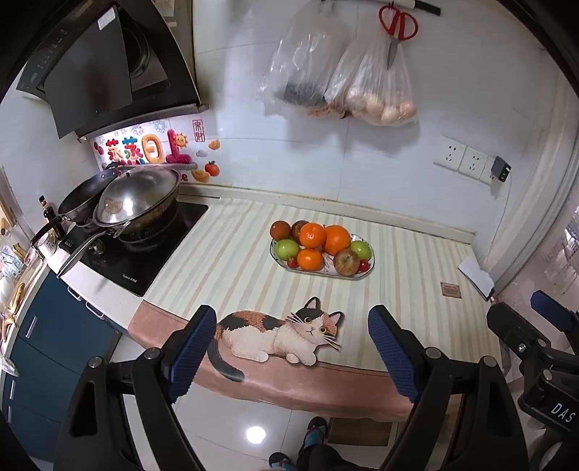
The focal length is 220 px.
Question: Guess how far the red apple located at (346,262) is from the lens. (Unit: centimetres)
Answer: approximately 50.0 centimetres

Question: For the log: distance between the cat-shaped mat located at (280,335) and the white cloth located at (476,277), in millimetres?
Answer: approximately 621 millimetres

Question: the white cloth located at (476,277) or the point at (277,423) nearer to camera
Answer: the white cloth located at (476,277)

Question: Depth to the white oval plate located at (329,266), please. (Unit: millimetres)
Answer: approximately 564 millimetres

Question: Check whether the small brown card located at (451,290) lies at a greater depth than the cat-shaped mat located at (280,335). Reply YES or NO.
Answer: YES

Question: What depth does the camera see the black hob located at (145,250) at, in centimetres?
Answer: approximately 58.6 centimetres

